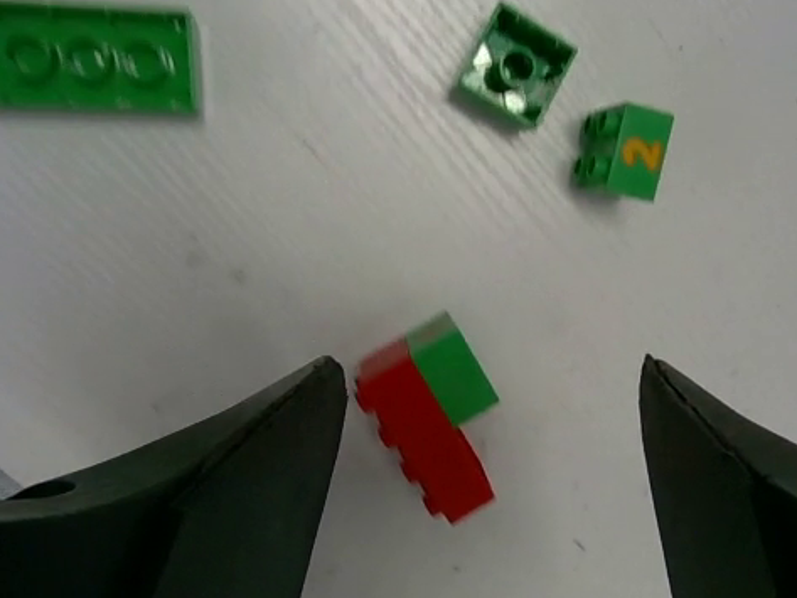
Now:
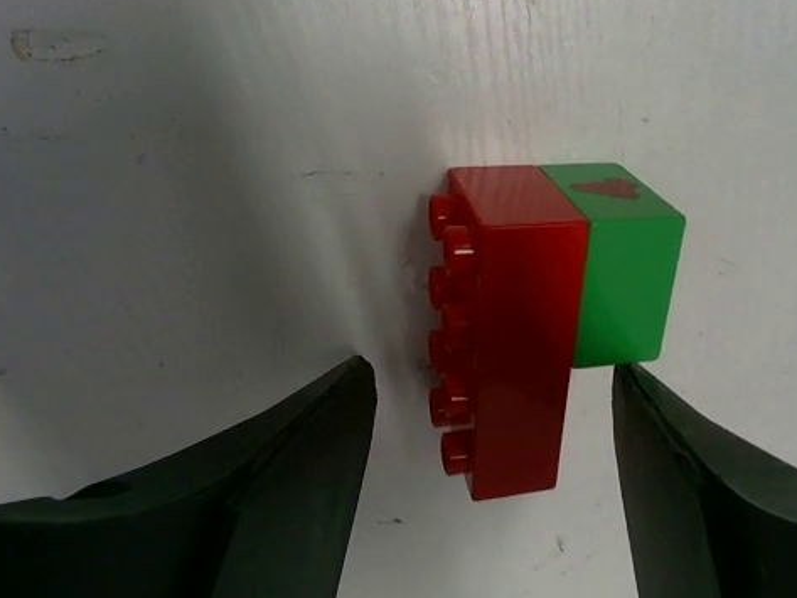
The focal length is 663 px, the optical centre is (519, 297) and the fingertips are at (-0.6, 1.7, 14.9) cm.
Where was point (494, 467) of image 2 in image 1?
[437, 488]
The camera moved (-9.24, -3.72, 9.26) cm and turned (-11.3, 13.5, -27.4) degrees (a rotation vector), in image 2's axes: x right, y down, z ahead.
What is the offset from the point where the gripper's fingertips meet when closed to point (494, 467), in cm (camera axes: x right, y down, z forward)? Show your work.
Same point in image 1: (437, 488)
Lens distortion: small
Corrected for the turn = (437, 488) rotated by (11.3, -13.5, 27.4) degrees = (228, 266)
Parallax in x = 228 - 494 = -266 px
Pixels from centre = 228 - 519 = -291 px
Depth = (focal length * move right - pixels from centre * move ahead) / parallax = (663 * (-9.24) - (-291) * 9.26) / (-266) = (-6126.12 - (-2694.66)) / (-266) = -3431.46 / (-266) = 12.9 cm
Right of the camera = (x - centre x) * depth / focal length = (494 - 519) * 12.9 / 663 = -0.5 cm
Down from the camera = (y - centre y) * depth / focal length = (467 - 297) * 12.9 / 663 = 3.3 cm
From the fingertips = (right, down, depth) - fingertips = (-0.5, 3.3, 12.9) - (-0.6, 1.7, 14.9) = (0.1, 1.6, -2.0) cm
Between the fingers? maybe
